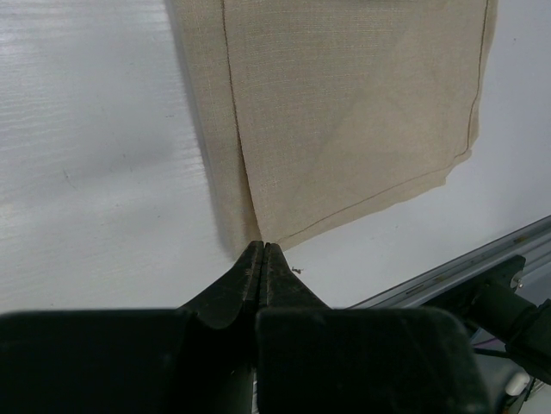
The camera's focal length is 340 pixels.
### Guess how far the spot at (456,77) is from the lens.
In camera coordinates, the spot at (456,77) has a depth of 290 millimetres.

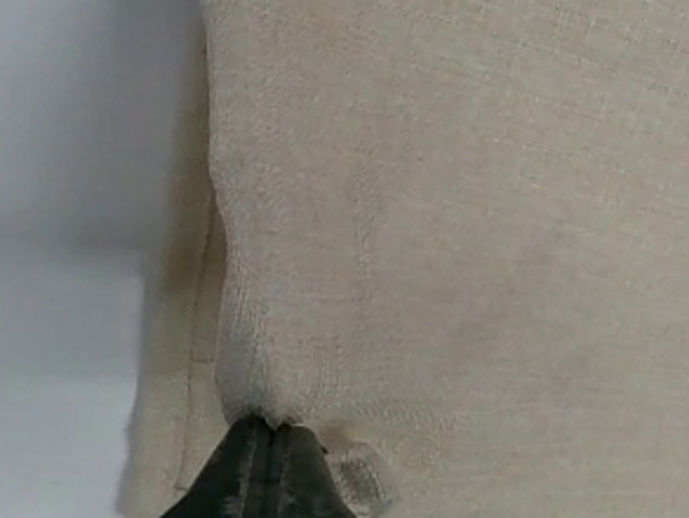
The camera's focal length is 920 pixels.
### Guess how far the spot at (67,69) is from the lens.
In camera coordinates, the spot at (67,69) has a depth of 166 millimetres.

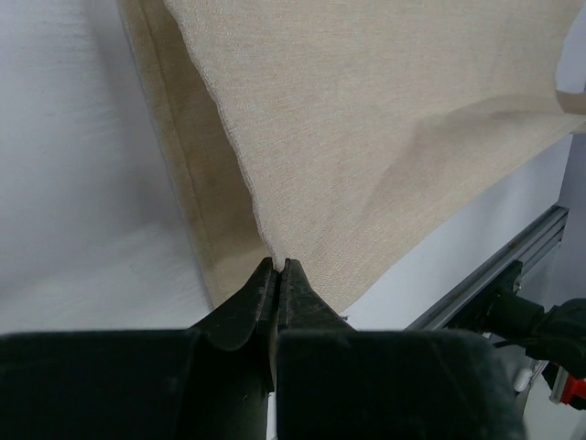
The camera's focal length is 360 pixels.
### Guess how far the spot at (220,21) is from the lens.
In camera coordinates, the spot at (220,21) has a depth of 167 millimetres.

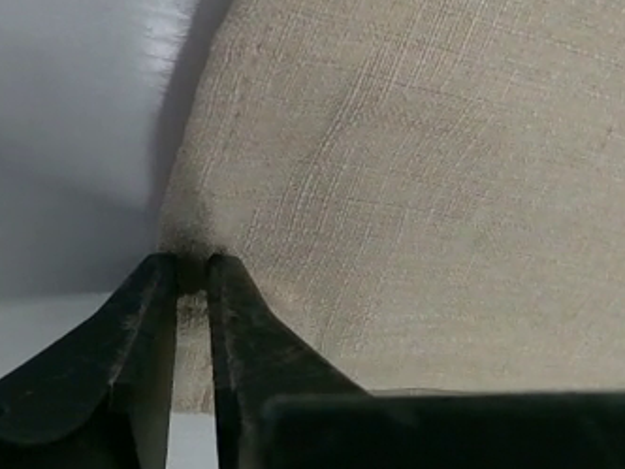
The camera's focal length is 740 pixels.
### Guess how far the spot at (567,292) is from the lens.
In camera coordinates, the spot at (567,292) has a depth of 204 millimetres.

